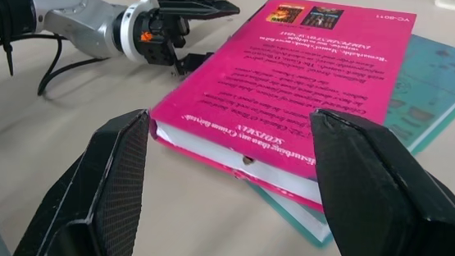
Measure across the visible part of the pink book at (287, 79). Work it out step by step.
Actual size ≈ 15.1 cm
Edges: (218, 51), (383, 119)
Size in pixels = sqrt((383 - 218)^2 + (119 - 51)^2) = 178 px
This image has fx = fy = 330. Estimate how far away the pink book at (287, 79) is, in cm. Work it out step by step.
Distance = focal length * actual size / size in pixels = 330 * 15.1 / 178 = 28.0 cm
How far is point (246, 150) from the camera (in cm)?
21.1
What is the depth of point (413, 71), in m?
0.28
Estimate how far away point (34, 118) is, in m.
0.35
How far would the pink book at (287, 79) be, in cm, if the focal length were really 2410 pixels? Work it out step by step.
Distance = focal length * actual size / size in pixels = 2410 * 15.1 / 178 = 204.4 cm
